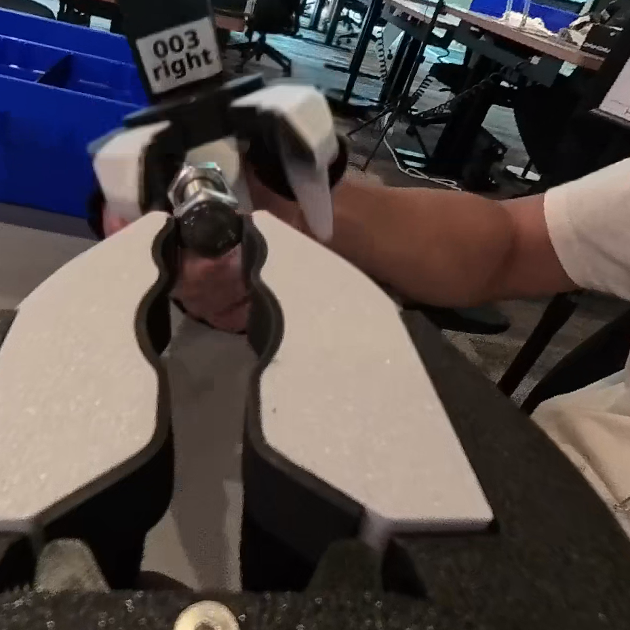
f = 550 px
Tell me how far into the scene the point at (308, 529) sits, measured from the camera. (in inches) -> 2.9 inches.
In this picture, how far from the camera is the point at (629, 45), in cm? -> 78.5 centimeters.
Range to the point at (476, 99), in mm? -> 2999 millimeters.
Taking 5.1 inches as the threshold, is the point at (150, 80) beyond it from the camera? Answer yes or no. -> Yes.
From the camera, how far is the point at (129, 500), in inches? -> 2.7 inches.
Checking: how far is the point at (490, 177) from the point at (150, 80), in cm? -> 319.5 centimeters.
